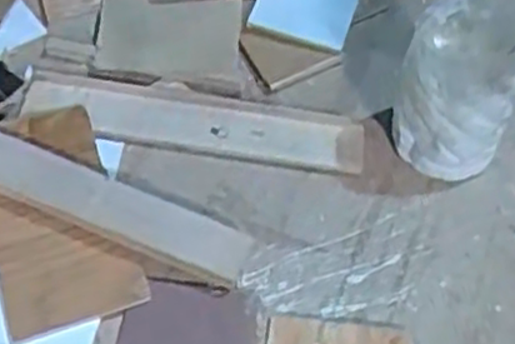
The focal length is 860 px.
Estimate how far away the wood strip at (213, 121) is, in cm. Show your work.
Edges: (25, 96), (364, 148)
Actual size ≈ 20.6 cm
Apparent size = √((364 − 25)² + (148 − 96)²) = 343 px
Depth = focal length × actual size ÷ apparent size = 860 × 20.6 ÷ 343 = 51.7 cm
